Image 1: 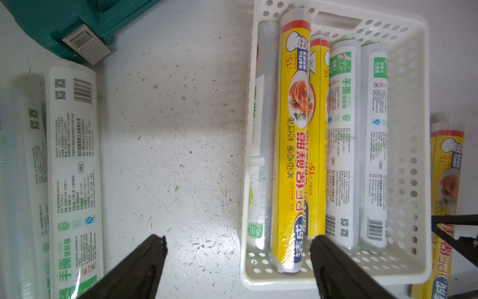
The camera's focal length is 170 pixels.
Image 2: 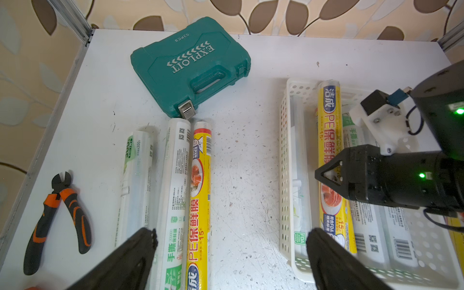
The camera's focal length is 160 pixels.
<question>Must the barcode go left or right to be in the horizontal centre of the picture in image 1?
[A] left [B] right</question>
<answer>B</answer>
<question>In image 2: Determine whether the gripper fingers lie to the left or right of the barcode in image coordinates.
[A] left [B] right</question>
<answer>A</answer>
